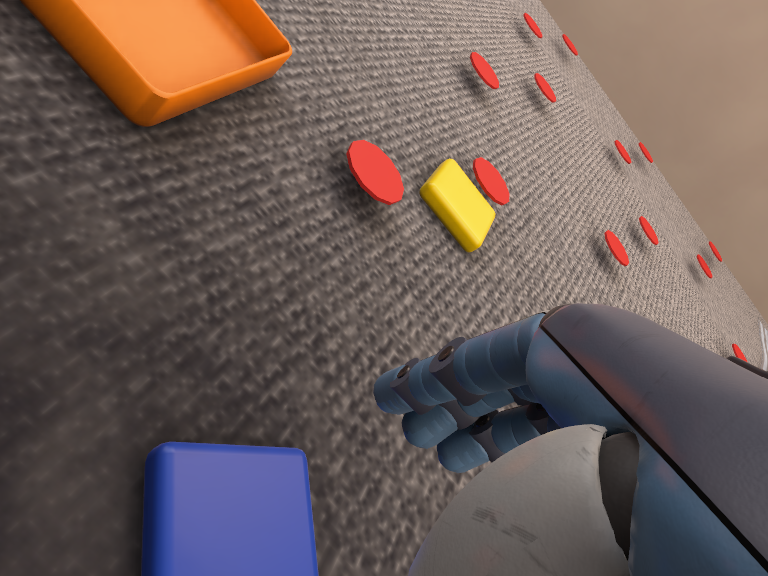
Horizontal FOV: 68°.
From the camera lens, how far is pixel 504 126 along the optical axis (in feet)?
2.340

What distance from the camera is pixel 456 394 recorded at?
0.151 meters

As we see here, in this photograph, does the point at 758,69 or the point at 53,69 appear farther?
the point at 758,69

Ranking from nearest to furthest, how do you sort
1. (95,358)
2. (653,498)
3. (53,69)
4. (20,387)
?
(653,498), (20,387), (95,358), (53,69)

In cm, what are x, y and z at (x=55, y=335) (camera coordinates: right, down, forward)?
(-12.6, 1.8, 22.0)

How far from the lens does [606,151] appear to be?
3.483 feet

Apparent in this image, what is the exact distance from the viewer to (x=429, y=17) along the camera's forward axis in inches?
27.61

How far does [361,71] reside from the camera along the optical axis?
0.505 m

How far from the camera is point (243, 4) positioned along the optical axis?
38.2cm

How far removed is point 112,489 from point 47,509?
0.022 metres

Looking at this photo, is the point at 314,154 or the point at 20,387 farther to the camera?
the point at 314,154

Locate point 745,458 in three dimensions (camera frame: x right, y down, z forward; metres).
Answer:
(0.038, 0.018, 0.061)

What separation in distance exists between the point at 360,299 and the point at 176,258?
12.2 cm

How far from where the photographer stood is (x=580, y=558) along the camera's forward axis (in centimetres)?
7.1

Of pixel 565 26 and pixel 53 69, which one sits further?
pixel 565 26

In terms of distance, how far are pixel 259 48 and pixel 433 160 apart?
0.630 ft

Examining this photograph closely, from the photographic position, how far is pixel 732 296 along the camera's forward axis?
4.263 feet

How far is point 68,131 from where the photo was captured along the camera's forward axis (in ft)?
0.873

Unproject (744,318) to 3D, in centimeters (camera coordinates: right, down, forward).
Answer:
(80.4, 6.8, 127.9)

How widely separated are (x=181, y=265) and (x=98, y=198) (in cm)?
4.7

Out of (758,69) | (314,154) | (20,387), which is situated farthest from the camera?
(758,69)

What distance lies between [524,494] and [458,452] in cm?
10.5

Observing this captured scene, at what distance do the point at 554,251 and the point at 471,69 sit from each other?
26.3 cm
